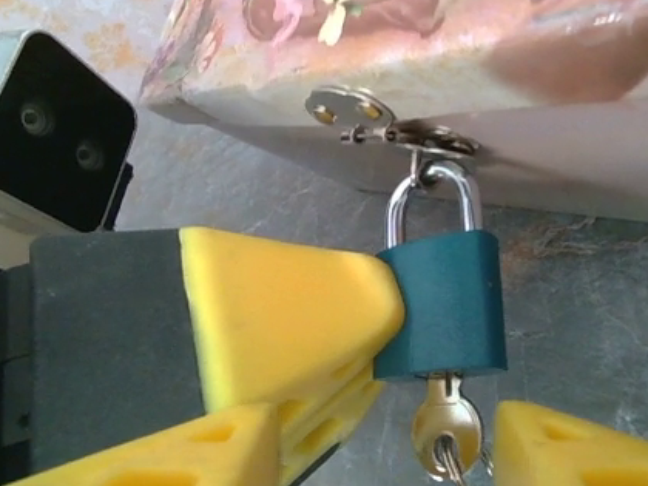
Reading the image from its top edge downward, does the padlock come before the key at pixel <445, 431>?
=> Yes.
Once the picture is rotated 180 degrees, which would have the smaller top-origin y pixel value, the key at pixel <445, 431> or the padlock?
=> The key.
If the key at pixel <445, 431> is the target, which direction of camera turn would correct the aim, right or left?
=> Right.
